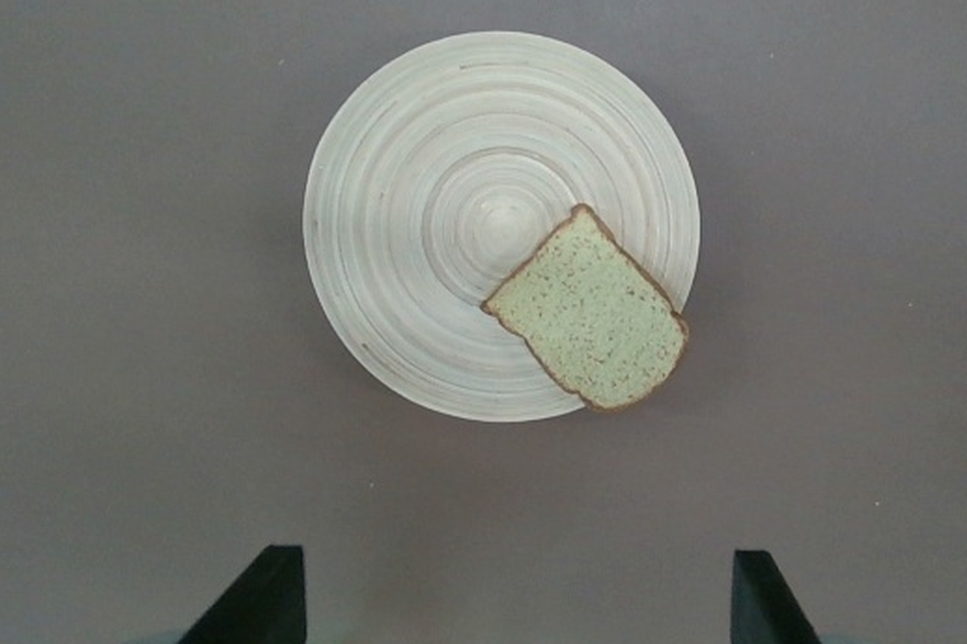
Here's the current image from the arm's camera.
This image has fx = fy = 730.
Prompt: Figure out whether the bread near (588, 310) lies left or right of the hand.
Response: right

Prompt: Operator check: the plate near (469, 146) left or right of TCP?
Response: left

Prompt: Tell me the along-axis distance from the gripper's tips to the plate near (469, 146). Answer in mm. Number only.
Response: 402

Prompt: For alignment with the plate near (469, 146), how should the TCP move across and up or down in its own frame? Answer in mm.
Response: left 65, then up 137

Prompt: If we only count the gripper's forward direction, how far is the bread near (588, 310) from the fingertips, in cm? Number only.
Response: 39.7

